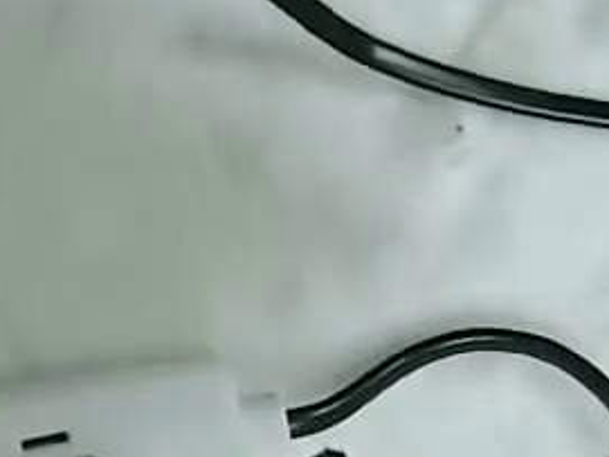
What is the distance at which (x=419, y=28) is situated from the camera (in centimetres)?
18.9

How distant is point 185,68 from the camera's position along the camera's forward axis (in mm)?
184

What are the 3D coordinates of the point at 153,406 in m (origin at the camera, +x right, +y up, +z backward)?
(-0.026, -0.031, -0.176)

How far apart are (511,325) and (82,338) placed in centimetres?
7.6

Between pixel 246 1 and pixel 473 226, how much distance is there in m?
0.056

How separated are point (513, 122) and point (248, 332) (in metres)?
0.062

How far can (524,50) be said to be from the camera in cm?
19.0

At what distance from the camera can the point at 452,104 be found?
0.188 m

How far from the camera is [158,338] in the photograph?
17.8 centimetres

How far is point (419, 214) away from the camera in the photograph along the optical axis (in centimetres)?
18.5

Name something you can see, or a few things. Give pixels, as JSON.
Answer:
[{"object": "short dark stub cord", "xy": [473, 345]}]

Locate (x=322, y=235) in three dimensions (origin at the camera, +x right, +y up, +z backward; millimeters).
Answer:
(3, -1, -183)

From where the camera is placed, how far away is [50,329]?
176 millimetres

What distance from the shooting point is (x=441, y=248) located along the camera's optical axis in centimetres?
18.4

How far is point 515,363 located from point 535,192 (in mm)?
32
